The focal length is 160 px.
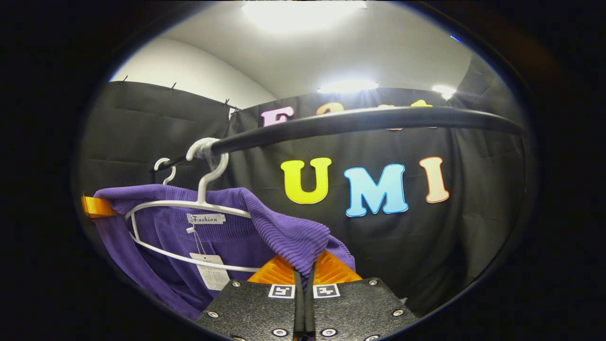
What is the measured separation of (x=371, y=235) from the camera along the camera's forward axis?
73.5 centimetres

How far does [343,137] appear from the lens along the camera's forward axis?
0.915 metres

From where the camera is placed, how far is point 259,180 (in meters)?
1.044

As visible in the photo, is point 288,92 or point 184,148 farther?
point 288,92

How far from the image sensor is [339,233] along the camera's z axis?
0.800m

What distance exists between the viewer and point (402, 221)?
694 millimetres

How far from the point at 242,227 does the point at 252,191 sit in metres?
0.906

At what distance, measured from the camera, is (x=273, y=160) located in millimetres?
1053

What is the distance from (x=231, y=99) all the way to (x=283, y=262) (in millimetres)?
1985

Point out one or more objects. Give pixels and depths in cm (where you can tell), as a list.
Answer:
- paper tag (210, 270): 15.2 cm
- purple sweater (227, 232): 16.8 cm
- black rail (360, 121)
- white hanger (201, 205)

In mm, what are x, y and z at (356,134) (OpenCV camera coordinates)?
(337, -284, 888)

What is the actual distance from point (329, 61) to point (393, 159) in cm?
214.1

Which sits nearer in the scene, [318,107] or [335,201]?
[335,201]

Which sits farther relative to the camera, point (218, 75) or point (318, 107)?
point (218, 75)

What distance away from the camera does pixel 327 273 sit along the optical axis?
0.088 metres

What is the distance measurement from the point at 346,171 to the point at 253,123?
89.0 cm

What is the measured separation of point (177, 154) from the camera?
0.811 meters

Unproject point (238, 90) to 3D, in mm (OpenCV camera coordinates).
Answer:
(-896, -1297, 1629)
